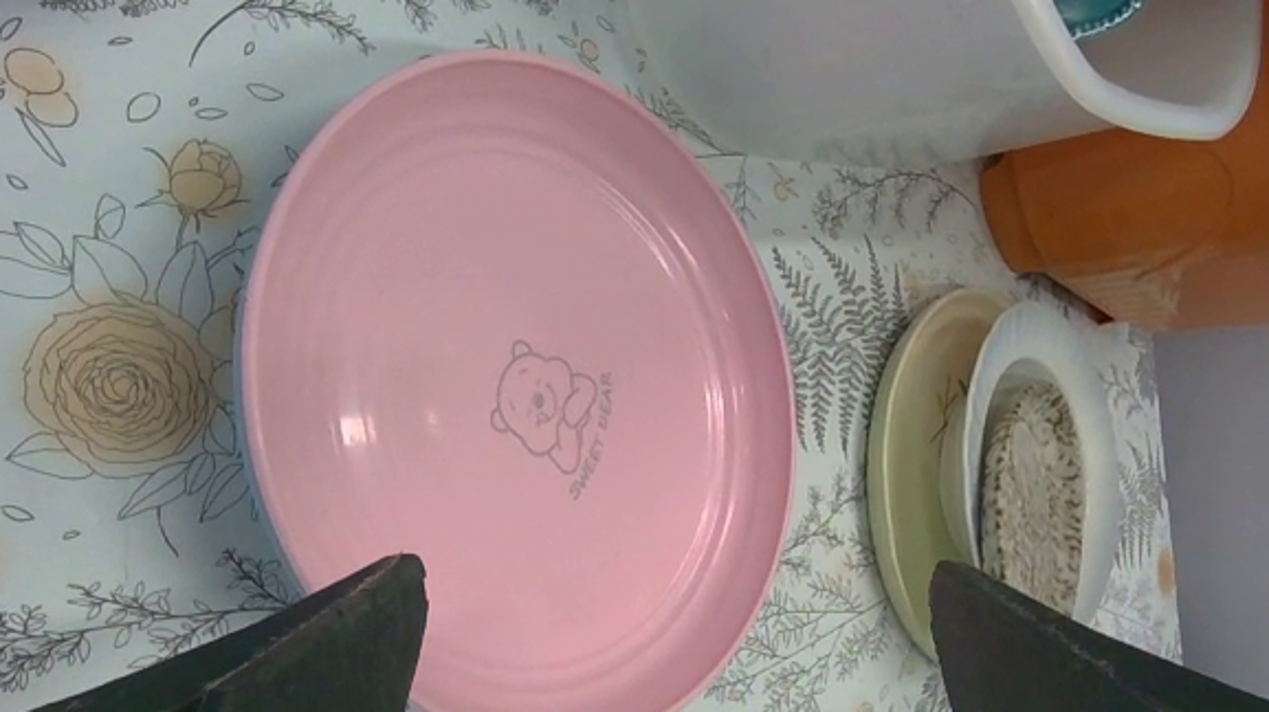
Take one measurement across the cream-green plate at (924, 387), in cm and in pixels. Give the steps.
Actual size ≈ 16.9 cm
Edges: (897, 614), (952, 293)
Size in the image = √((952 − 897)² + (614 − 293)²) = 326 px
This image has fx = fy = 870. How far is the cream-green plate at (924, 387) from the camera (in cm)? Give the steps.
Depth = focal length × actual size / size in the image = 870 × 16.9 / 326 = 45.1 cm
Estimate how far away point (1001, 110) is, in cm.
26.4
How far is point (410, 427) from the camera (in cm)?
23.3
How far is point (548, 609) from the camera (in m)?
0.262
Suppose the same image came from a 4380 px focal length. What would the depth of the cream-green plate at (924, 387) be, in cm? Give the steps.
Depth = focal length × actual size / size in the image = 4380 × 16.9 / 326 = 227.1 cm
